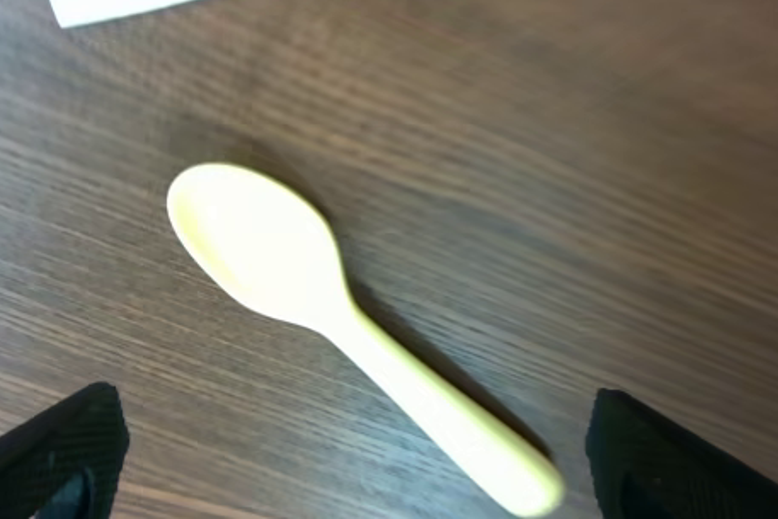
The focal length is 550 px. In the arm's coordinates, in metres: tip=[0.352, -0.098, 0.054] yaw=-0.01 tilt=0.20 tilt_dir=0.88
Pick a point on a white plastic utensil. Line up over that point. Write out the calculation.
White plastic utensil: at (256, 237)
Going straight down, the gripper lands at: (329, 280)
Gap right in the picture ~ -0.019 m
Gap up in the picture ~ 0.013 m
Picture right, in the arm's axes = (cos(yaw), sin(yaw)) = (cos(-0.01), sin(-0.01)) = (1.000, -0.010)
Picture up, in the arm's axes = (-sin(yaw), cos(yaw)) = (0.010, 1.000)
Move = gap right * picture right + gap up * picture up = -0.019 * (1.000, -0.010) + 0.013 * (0.010, 1.000) = (-0.019, 0.013) m
Goal = tip + move = (0.352, -0.098) + (-0.019, 0.013) = (0.333, -0.085) m
Length of the move = sqrt((-0.019)**2 + 0.013**2) = 0.023 m
Lined up already (within 0.02 m)? 0.023 >= 0.02, so no
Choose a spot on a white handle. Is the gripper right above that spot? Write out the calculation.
White handle: at (514, 473)
Going straight down, the gripper lands at: (329, 280)
Gap right in the picture ~ 0.060 m
Gap up in the picture ~ -0.070 m
Picture right, in the arm's axes = (cos(yaw), sin(yaw)) = (cos(-0.01), sin(-0.01)) = (1.000, -0.010)
Picture up, in the arm's axes = (-sin(yaw), cos(yaw)) = (0.010, 1.000)
Move = gap right * picture right + gap up * picture up = 0.060 * (1.000, -0.010) + (-0.070) * (0.010, 1.000) = (0.059, -0.071) m
Goal = tip + move = (0.352, -0.098) + (0.059, -0.071) = (0.411, -0.169) m
Length of the move = sqrt(0.059**2 + (-0.071)**2) = 0.092 m
Lined up (within 0.02 m)? 0.092 >= 0.02, so no
